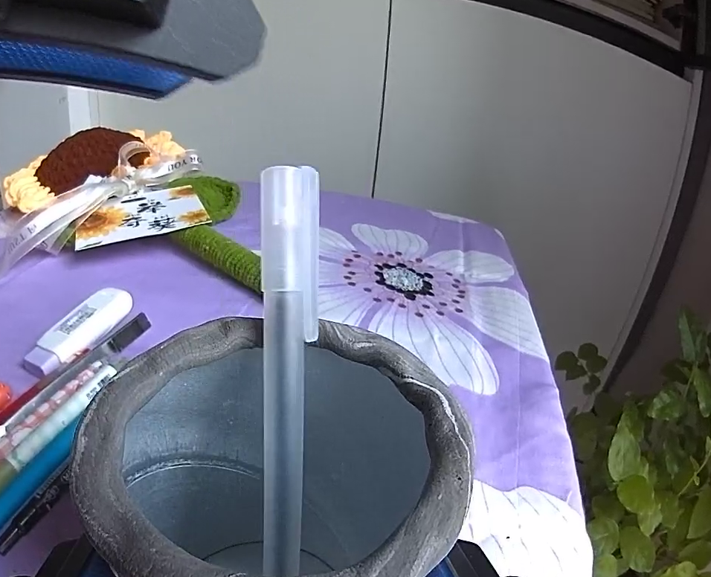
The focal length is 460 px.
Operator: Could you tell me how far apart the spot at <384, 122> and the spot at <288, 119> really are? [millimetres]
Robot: 154 mm
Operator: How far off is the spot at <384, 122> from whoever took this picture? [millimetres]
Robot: 699 mm
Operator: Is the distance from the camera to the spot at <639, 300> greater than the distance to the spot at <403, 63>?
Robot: yes
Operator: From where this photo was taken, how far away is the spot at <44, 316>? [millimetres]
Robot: 252 mm
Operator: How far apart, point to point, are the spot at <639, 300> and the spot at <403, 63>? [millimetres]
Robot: 580 mm
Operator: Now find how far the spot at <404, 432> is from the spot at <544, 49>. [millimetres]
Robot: 722 mm
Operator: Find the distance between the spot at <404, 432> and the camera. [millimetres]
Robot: 90 mm
